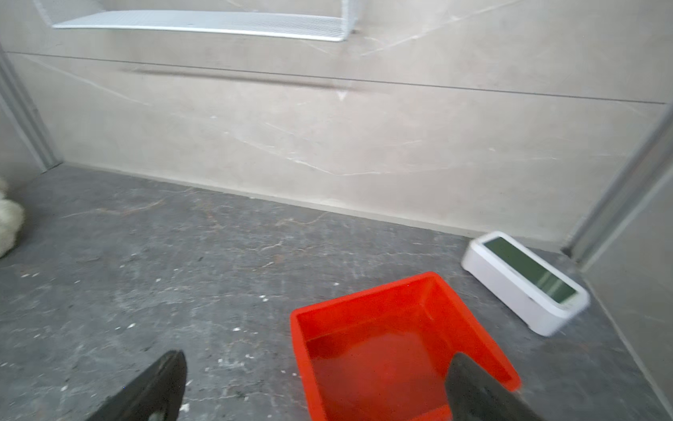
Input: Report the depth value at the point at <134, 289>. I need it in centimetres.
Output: 37.2 centimetres
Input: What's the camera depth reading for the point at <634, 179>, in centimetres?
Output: 41.8 centimetres
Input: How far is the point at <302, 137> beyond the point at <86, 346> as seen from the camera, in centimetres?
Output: 18.0 centimetres
